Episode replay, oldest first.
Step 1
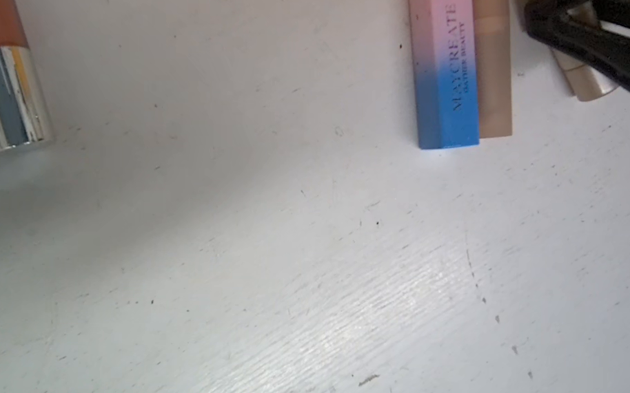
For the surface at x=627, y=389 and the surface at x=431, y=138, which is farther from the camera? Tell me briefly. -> The surface at x=627, y=389 is further.
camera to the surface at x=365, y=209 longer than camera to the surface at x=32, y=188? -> Yes.
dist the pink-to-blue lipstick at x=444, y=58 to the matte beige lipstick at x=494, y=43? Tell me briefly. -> roughly 2.4 centimetres
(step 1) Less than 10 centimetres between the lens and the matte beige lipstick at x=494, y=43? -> No.
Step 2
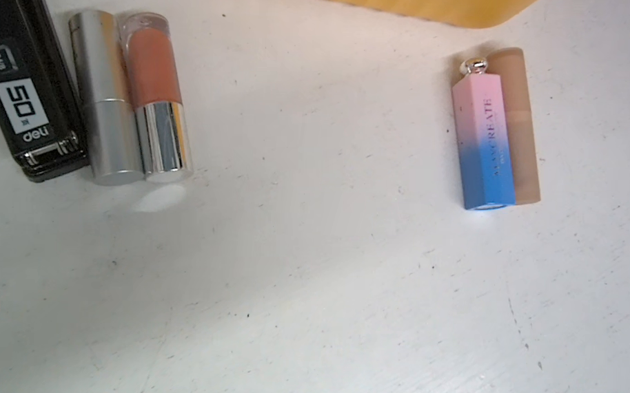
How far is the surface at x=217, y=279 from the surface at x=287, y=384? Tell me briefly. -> About 5.9 centimetres.
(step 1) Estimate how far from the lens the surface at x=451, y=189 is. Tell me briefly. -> Maybe 22.1 centimetres.
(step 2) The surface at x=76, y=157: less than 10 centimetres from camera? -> No.
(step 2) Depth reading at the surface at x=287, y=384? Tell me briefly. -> Around 22.4 centimetres.
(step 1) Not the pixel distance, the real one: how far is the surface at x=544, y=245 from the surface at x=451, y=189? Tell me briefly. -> About 5.8 centimetres.
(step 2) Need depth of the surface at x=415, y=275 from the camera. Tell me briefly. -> The depth is 25.2 centimetres.
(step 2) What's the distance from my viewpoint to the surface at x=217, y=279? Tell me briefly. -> About 22.5 centimetres from the camera.
